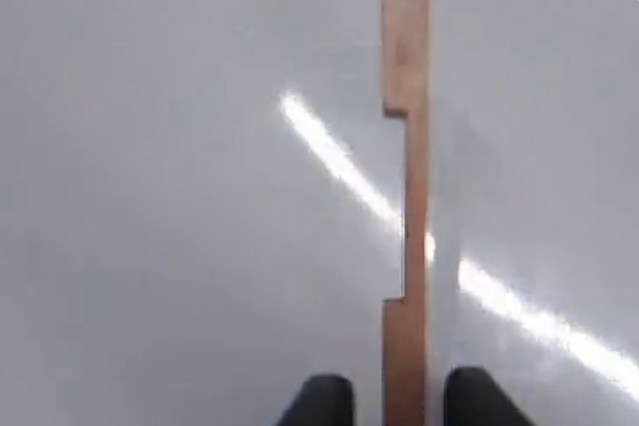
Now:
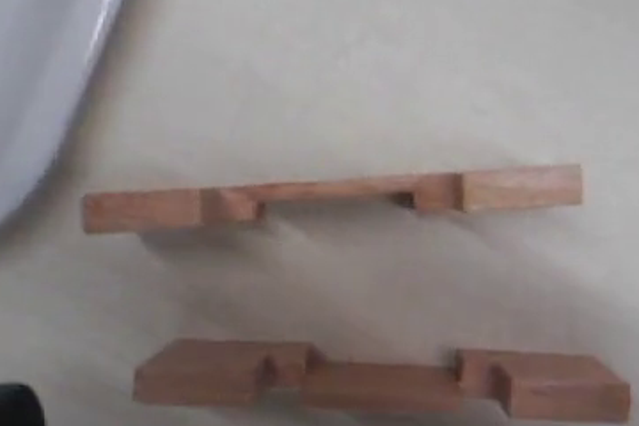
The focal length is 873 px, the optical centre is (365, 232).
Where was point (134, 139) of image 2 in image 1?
out of view
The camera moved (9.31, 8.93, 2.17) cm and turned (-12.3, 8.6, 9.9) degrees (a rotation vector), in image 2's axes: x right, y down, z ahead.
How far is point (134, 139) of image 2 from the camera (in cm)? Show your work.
In image 1: out of view, so can't triangulate
Depth ~ 15.5 cm
